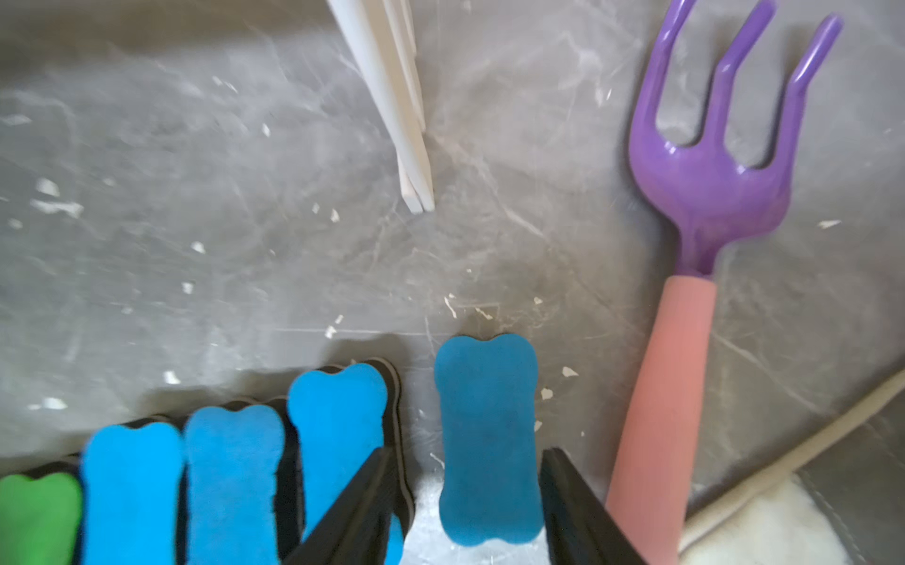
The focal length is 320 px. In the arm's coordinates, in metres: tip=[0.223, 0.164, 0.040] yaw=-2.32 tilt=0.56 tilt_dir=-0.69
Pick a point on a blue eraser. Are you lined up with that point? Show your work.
Blue eraser: at (485, 373)
Where the gripper would land: (465, 440)
Gap right in the picture ≈ 0.007 m
Gap up in the picture ≈ 0.022 m
Picture right, in the arm's axes = (cos(yaw), sin(yaw)) = (cos(-2.32), sin(-2.32)) = (-0.681, -0.732)
Picture up, in the arm's axes = (-sin(yaw), cos(yaw)) = (0.732, -0.681)
Move = gap right · picture right + gap up · picture up = 0.007 · (-0.681, -0.732) + 0.022 · (0.732, -0.681) = (0.011, -0.020) m
Target = tip + move = (0.223, 0.164) + (0.011, -0.020) = (0.234, 0.144) m
Distance to move = √(0.011² + (-0.020)²) = 0.023 m
Lined up (within 0.02 m)? 0.023 ≥ 0.02, so no
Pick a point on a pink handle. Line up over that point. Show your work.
Pink handle: at (655, 457)
Where the gripper would land: (465, 440)
Gap right in the picture ≈ 0.070 m
Gap up in the picture ≈ -0.006 m
Picture right, in the arm's axes = (cos(yaw), sin(yaw)) = (cos(-2.32), sin(-2.32)) = (-0.681, -0.732)
Picture up, in the arm's axes = (-sin(yaw), cos(yaw)) = (0.732, -0.681)
Move = gap right · picture right + gap up · picture up = 0.070 · (-0.681, -0.732) + (-0.006) · (0.732, -0.681) = (-0.052, -0.047) m
Target = tip + move = (0.223, 0.164) + (-0.052, -0.047) = (0.171, 0.117) m
Distance to move = √((-0.052)² + (-0.047)²) = 0.070 m
Lined up already (within 0.02 m)? 0.070 ≥ 0.02, so no
